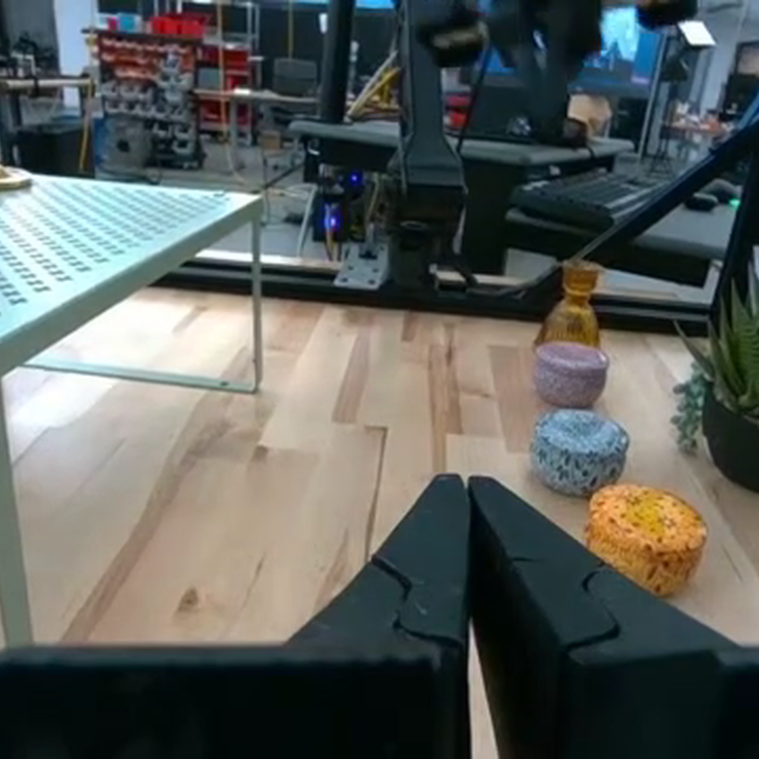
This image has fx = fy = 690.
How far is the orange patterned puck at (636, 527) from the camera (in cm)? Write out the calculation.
Actual size ≈ 6.1 cm
Edges: (592, 501), (696, 564)
Apparent size = √((696 - 592)² + (564 - 501)²) = 122 px
Depth = focal length · actual size / apparent size = 690 · 6.1 / 122 = 34.5 cm
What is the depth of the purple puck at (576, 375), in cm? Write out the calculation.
Actual size ≈ 5.9 cm
Edges: (534, 372), (605, 378)
Apparent size = √((605 - 534)² + (378 - 372)²) = 71 px
Depth = focal length · actual size / apparent size = 690 · 5.9 / 71 = 57.3 cm
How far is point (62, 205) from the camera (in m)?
0.414
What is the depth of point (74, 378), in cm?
55.8
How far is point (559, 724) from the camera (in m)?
0.062
